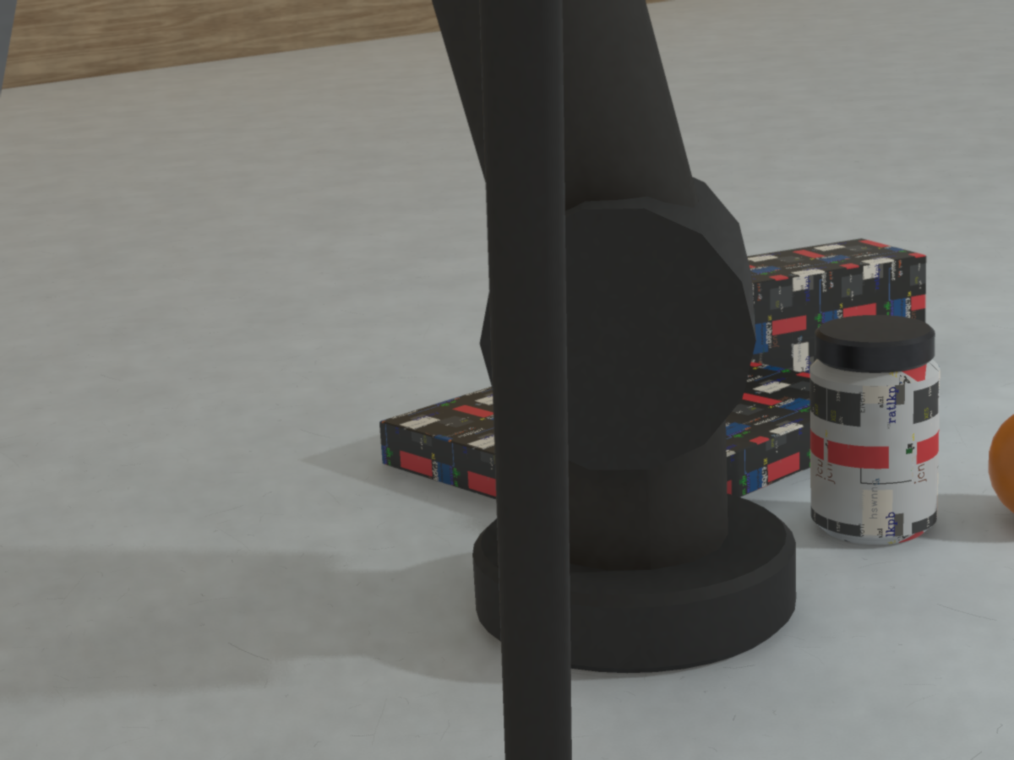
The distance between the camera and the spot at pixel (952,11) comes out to 3.79 metres.
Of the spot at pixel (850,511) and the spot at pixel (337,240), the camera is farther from the spot at pixel (337,240).
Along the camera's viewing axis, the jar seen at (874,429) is 0.82 metres out.
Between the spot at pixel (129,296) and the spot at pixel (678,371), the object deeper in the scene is the spot at pixel (129,296).
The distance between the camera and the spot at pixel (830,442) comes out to 0.83 metres.
